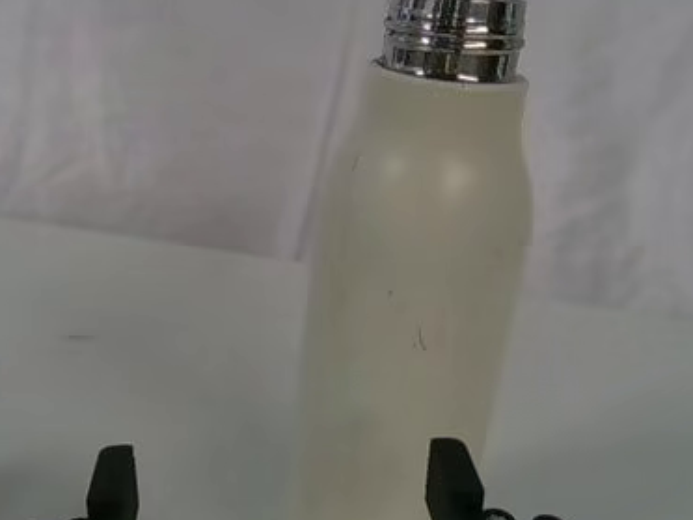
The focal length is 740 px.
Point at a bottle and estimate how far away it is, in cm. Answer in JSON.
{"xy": [423, 215], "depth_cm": 20.2}
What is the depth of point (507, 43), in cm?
20.2
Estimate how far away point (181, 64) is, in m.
0.608
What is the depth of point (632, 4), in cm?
52.5
